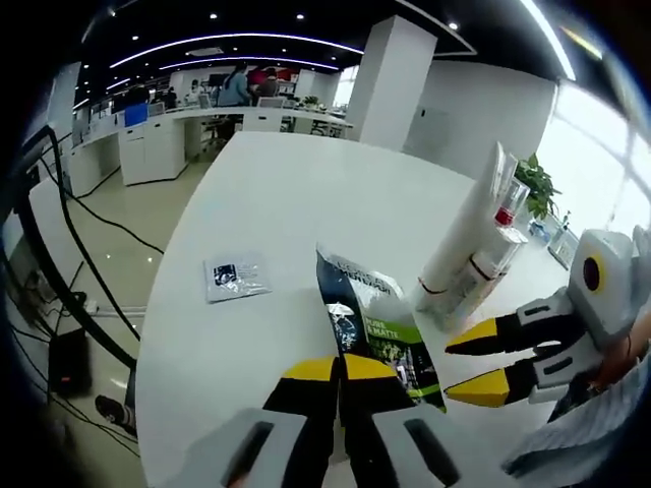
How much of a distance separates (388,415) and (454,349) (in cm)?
12.3

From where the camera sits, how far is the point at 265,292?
0.19 meters

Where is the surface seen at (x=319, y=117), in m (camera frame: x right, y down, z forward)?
(-0.163, -1.489, 1.934)

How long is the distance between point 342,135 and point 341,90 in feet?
8.61

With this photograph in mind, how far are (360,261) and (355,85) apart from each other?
2.85 m

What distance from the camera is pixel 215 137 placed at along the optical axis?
2517 millimetres

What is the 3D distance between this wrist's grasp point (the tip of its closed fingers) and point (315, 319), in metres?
0.06

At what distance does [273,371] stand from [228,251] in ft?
0.46

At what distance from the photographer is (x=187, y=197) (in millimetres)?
1486

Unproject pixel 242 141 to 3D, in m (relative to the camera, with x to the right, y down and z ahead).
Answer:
(-0.308, -0.384, 0.592)

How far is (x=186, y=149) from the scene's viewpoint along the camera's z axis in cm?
183.3

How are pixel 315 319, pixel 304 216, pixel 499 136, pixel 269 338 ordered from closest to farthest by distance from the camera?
pixel 269 338
pixel 315 319
pixel 304 216
pixel 499 136

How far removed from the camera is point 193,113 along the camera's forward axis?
1455mm

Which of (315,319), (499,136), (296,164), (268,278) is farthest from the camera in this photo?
(499,136)

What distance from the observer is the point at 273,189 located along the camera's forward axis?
0.35 m

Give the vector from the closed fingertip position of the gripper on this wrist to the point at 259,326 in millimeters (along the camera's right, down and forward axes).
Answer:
(-60, 7, 40)

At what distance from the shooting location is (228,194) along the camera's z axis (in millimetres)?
309

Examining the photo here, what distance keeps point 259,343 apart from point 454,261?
6.98 inches

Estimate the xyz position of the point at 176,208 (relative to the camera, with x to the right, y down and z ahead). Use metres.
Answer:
(-1.266, -0.388, 1.342)

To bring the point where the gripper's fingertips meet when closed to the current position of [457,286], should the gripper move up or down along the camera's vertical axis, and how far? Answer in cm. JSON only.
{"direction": "up", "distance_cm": 2.4}

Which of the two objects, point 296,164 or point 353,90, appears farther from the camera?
point 353,90

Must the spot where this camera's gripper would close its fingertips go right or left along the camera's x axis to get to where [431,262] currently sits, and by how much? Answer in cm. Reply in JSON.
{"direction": "right", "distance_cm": 9.4}

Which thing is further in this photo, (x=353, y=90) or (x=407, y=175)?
(x=353, y=90)

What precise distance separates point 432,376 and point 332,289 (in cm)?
10.8

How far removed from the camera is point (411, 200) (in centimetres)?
46.7

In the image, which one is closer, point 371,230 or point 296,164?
point 371,230

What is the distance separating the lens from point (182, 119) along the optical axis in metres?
1.46
